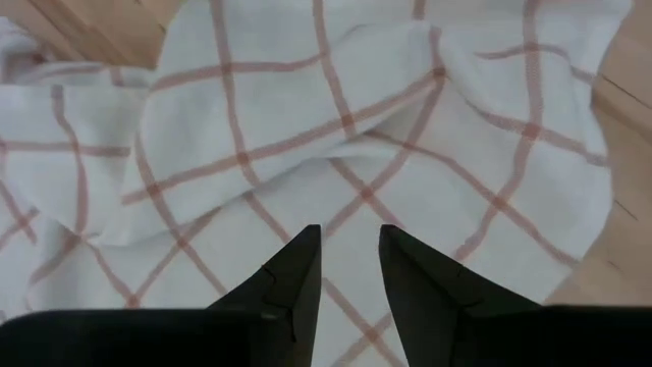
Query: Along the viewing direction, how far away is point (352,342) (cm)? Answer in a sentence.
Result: The distance between the lens and point (352,342) is 20.4 cm.
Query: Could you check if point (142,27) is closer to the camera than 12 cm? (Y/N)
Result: N.
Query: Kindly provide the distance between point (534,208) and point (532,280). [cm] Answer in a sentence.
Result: As the crow flies, point (534,208) to point (532,280) is 4.2 cm.
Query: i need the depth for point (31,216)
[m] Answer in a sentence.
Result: Point (31,216) sits 0.248 m from the camera.
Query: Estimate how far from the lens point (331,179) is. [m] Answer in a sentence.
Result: Point (331,179) sits 0.216 m from the camera.
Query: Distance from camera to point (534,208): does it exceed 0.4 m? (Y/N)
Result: N.
